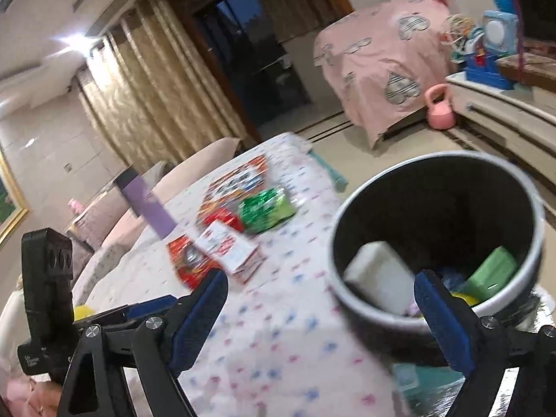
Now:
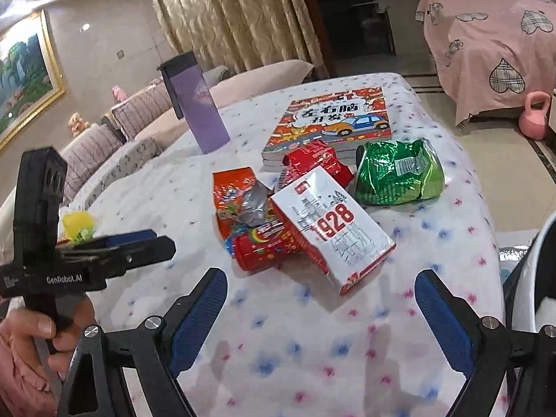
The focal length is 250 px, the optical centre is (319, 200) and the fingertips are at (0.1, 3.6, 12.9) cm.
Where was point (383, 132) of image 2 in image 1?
[260, 187]
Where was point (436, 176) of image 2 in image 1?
[285, 203]
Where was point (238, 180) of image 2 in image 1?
[180, 244]
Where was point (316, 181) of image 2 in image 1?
[213, 229]
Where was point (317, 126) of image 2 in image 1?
[223, 198]
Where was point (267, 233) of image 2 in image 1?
[201, 265]
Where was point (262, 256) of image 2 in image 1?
[200, 279]
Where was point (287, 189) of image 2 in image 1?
[200, 237]
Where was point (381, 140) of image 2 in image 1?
[257, 193]
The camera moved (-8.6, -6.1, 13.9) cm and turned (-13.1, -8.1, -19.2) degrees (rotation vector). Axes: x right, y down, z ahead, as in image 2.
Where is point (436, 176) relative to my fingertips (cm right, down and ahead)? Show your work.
In image 1: (285, 203)
Lens distortion: too large to triangulate
Depth by eye ~ 19.4 cm
Right of the camera ~ 9.9 cm
Down from the camera ~ -2.1 cm
From the fingertips = (right, down, depth) - fingertips = (9.9, -2.1, 19.4) - (0.1, 3.6, 12.9) = (9.8, -5.7, 6.5) cm
Between the fingers? no
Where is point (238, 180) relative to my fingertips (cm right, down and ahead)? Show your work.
In image 1: (180, 244)
Lens distortion: large, but it has little effect on this depth
With the camera's turn undone = (180, 244) rotated by (13.1, 8.1, 19.2) degrees = (225, 147)
Parallax in y = 147 - 180 = -33 px
Pixels from centre = 147 - 200 = -53 px
Depth = (focal length * move down - pixels from centre * move ahead) / parallax = (250 * (-6.1) - (-53) * 13.9) / (-33) = (-1525 - (-736.7)) / (-33) = -788.3 / (-33) = 23.9 cm
Right of the camera ~ -8.0 cm
Down from the camera ~ -2.0 cm
From the fingertips = (right, down, depth) - fingertips = (-8.0, -2.0, 23.9) - (0.1, 3.6, 12.9) = (-8.1, -5.6, 11.0) cm
Between the fingers? no
